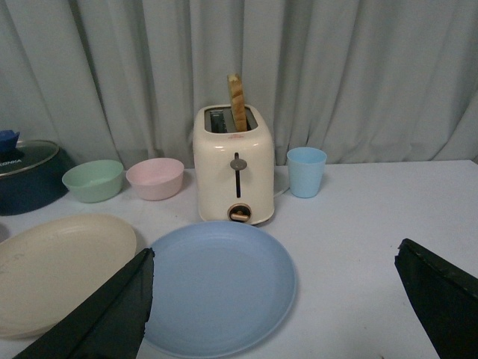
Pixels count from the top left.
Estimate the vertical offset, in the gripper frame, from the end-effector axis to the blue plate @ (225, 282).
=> 25.4 centimeters down
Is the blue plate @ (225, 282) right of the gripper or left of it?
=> left
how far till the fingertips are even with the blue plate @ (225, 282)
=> 21.1 centimeters
